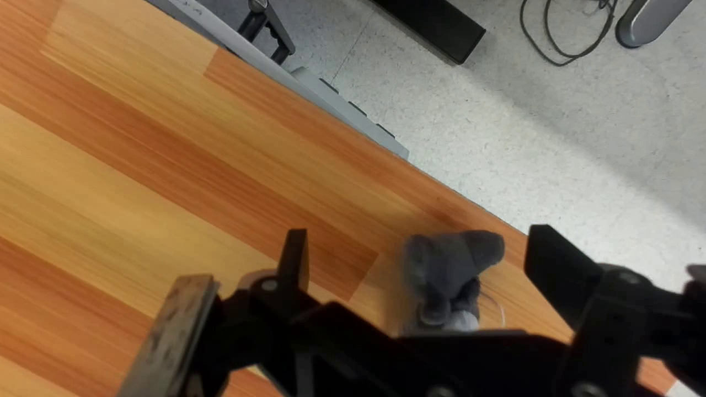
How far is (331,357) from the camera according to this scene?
0.087 metres

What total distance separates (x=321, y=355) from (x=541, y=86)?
34.72 inches

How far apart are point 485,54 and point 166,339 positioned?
2.792 ft

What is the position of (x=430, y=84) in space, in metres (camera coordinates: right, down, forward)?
(0.157, -0.236, 0.828)

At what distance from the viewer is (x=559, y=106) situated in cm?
84.1

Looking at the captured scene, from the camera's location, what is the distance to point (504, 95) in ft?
2.740

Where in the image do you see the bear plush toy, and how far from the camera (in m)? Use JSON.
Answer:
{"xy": [448, 264], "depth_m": 0.189}

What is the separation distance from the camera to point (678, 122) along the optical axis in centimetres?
84.9

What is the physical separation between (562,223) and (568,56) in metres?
0.352

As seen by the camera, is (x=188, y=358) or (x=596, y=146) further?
(x=596, y=146)

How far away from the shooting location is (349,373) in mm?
82

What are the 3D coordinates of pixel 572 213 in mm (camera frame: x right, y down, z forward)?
(479, 30, 887)

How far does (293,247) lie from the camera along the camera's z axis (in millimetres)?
146

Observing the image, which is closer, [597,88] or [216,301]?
[216,301]

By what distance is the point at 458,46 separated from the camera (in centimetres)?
77.7

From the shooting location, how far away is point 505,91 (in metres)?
0.834

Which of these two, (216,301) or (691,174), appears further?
(691,174)

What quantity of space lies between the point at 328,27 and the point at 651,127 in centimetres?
70.3
